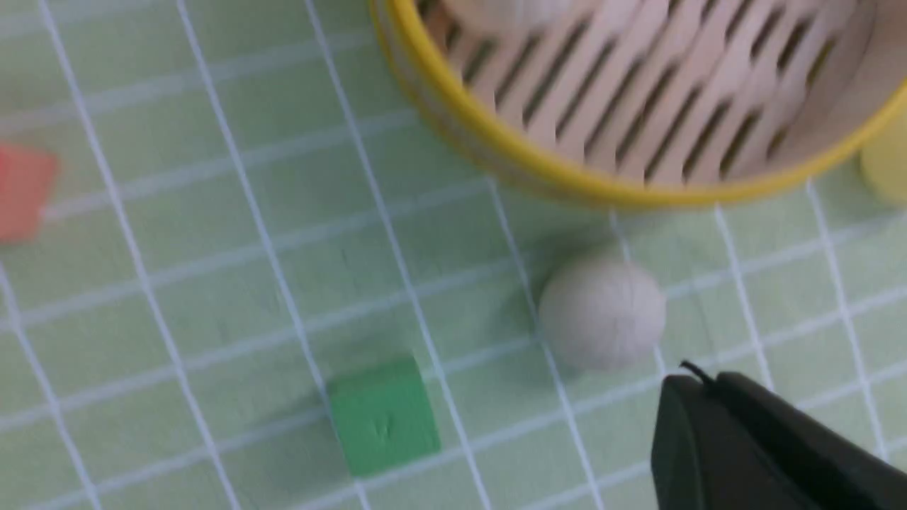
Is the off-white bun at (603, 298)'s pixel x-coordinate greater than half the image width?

yes

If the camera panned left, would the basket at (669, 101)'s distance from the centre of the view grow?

yes

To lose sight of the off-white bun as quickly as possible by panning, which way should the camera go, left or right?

left

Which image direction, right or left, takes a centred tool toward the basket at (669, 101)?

right

